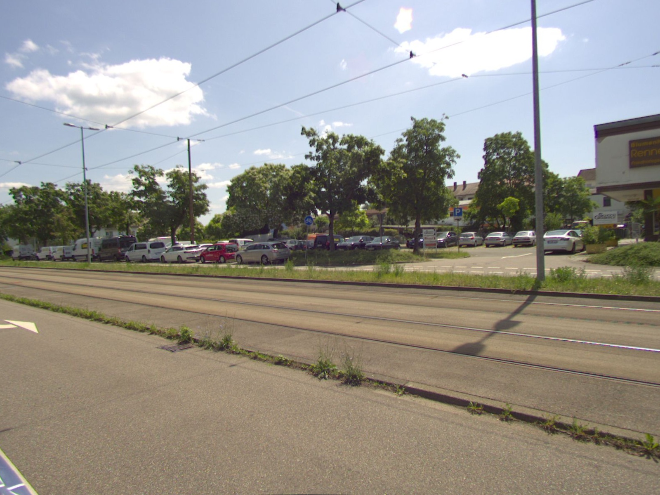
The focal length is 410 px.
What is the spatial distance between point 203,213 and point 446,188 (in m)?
22.3

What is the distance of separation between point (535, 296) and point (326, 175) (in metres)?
20.0

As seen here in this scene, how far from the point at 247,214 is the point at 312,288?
165 feet

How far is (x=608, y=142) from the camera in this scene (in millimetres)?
23357

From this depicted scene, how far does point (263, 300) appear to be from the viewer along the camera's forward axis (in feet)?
33.9

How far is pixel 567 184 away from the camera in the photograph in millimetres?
65235

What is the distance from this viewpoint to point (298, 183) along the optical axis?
94.8ft

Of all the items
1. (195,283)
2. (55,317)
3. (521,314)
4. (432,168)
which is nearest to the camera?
(521,314)

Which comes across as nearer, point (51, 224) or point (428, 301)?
point (428, 301)

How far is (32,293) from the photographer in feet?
46.5

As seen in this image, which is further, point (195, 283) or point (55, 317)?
point (195, 283)

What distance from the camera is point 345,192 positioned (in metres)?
26.3

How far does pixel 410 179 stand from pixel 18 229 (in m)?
68.7

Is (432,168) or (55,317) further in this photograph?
(432,168)

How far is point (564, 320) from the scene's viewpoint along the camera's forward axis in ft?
22.9

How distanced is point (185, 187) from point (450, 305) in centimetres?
3573

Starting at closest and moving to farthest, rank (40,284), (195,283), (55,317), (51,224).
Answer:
(55,317)
(195,283)
(40,284)
(51,224)

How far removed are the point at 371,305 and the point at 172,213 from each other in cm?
3471

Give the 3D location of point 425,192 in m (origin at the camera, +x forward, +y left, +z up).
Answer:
(32.70, -7.46, 4.24)

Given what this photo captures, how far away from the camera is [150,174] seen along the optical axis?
4000 cm

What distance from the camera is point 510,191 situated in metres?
50.3

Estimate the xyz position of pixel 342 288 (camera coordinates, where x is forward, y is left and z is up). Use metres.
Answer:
(12.32, -0.36, -1.18)

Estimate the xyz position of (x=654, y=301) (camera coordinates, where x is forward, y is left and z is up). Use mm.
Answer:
(8263, -6224, -1017)
